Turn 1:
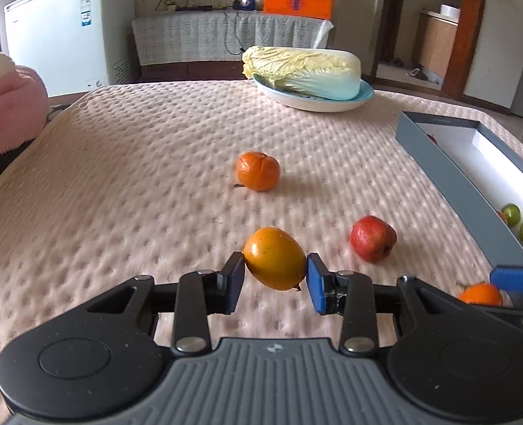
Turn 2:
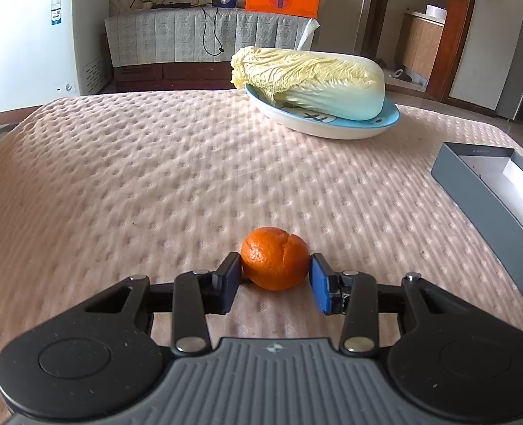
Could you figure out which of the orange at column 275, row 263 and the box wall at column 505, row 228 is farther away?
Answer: the box wall
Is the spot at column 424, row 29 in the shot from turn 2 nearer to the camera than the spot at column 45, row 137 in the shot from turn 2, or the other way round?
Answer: the spot at column 45, row 137 in the shot from turn 2
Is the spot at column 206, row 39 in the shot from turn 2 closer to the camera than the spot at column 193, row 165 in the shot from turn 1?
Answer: no
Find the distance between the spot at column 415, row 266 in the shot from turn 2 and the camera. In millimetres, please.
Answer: 186 millimeters
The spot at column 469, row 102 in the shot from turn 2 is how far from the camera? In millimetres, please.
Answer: 2164 millimeters
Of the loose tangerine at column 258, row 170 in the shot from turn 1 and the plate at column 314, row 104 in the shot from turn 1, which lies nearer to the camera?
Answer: the loose tangerine
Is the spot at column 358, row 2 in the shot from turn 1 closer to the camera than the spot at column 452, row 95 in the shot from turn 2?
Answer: yes
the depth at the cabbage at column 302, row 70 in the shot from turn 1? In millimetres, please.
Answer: 399 millimeters
